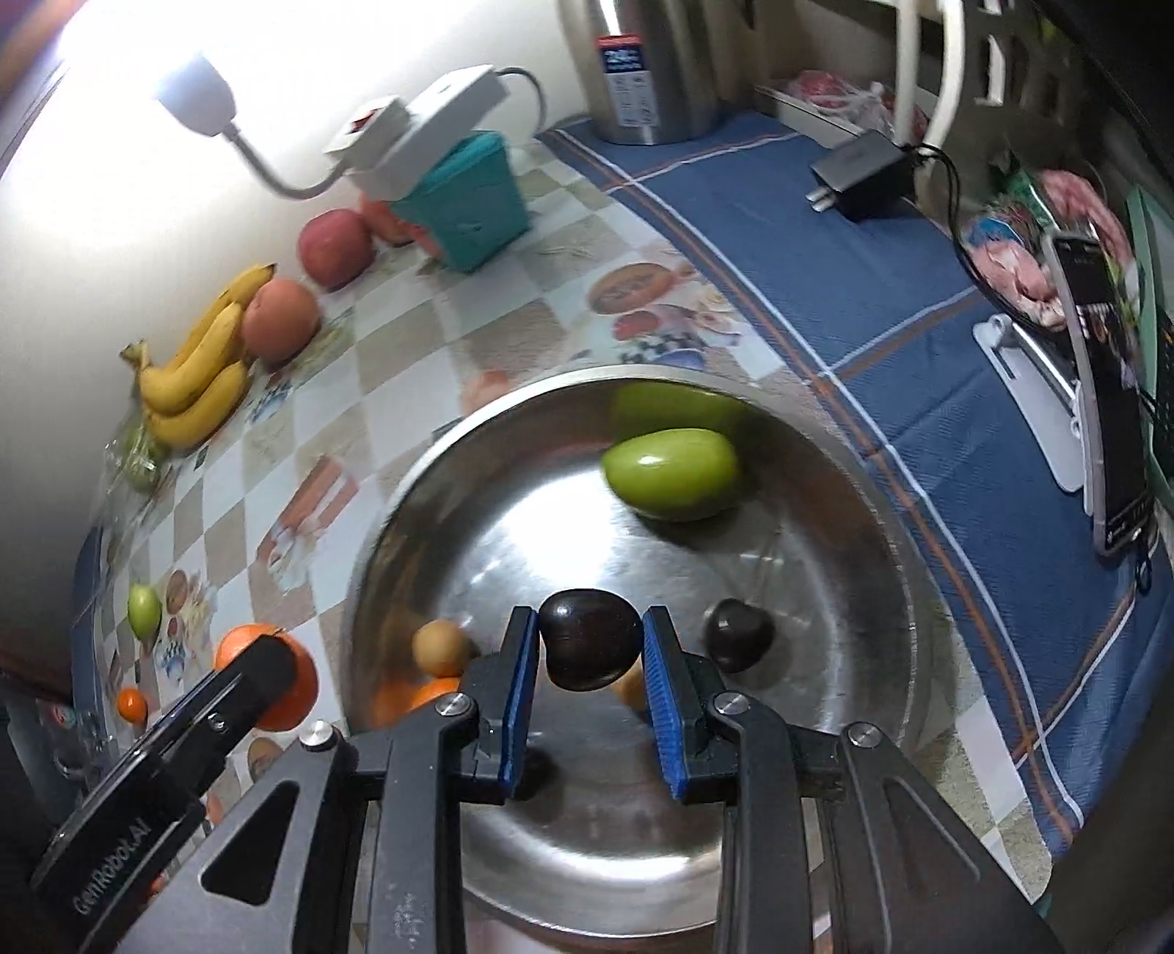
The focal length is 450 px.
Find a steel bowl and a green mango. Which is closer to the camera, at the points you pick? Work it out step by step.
Steel bowl: pixel (507, 514), depth ≈ 21.1 cm
Green mango: pixel (679, 475), depth ≈ 16.5 cm
Comparison: 16.5 < 21.1
Closer: green mango
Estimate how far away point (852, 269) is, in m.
0.21
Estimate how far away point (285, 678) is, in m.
0.11
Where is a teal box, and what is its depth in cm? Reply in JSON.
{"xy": [470, 207], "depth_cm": 24.5}
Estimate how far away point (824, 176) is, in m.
0.21
